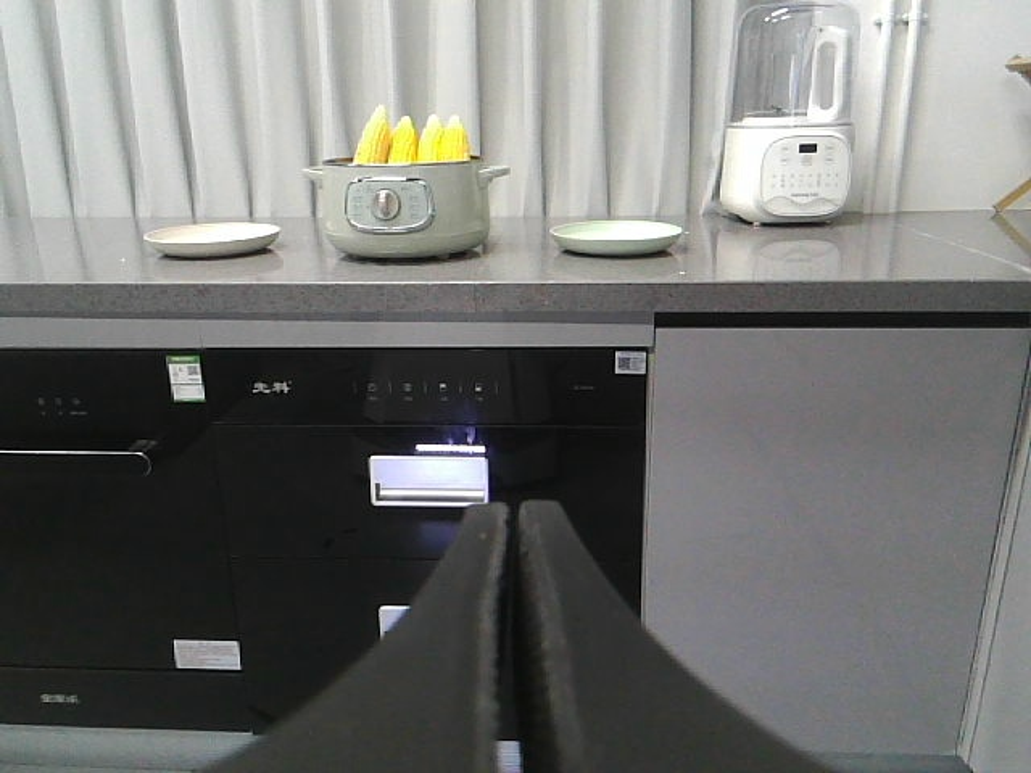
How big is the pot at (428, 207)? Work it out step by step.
True size: about 23.4 cm
Endpoints: (323, 209), (487, 207)
Apparent size = sqrt((487 - 323)^2 + (209 - 207)^2) = 164 px
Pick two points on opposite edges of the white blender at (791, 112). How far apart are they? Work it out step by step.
True size: about 20.4 cm
Endpoints: (732, 109), (850, 115)
Apparent size = sqrt((850 - 732)^2 + (115 - 109)^2) = 118 px
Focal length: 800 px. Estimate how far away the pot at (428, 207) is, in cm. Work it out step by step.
Depth = focal length * true size / apparent size = 800 * 23.4 / 164 = 114.1 cm
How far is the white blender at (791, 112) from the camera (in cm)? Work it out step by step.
Depth = focal length * true size / apparent size = 800 * 20.4 / 118 = 138.3 cm
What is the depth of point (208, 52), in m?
1.553
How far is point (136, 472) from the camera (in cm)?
110.4
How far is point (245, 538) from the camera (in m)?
1.153
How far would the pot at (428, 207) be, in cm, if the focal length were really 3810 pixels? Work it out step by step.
Depth = focal length * true size / apparent size = 3810 * 23.4 / 164 = 543.6 cm
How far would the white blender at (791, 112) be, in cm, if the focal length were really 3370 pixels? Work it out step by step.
Depth = focal length * true size / apparent size = 3370 * 20.4 / 118 = 582.6 cm
